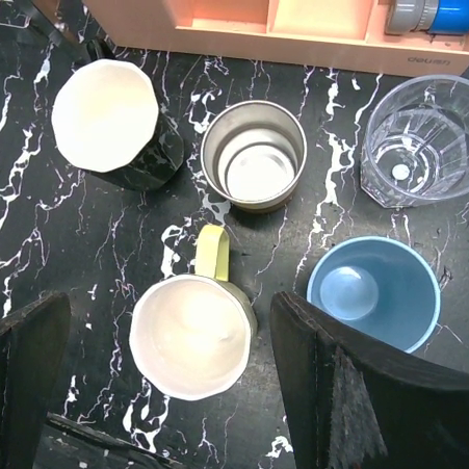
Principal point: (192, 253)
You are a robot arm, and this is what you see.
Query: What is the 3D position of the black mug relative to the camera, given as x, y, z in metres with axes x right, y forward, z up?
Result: (-0.057, 0.296, 0.087)
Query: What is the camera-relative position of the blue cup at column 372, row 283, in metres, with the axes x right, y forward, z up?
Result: (0.153, 0.345, -0.025)
